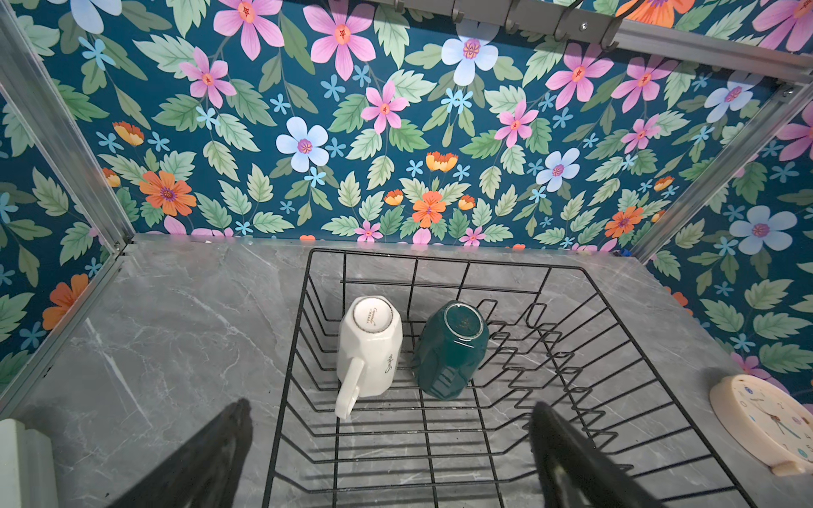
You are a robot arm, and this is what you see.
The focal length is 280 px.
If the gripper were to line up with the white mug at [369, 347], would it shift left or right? left
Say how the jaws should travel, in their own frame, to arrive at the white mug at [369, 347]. left: 1.9 cm; down: 12.9 cm; forward: 17.0 cm
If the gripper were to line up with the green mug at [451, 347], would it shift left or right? right
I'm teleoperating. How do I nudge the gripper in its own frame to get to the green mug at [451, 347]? right: 7.1 cm; down: 13.8 cm; forward: 17.8 cm
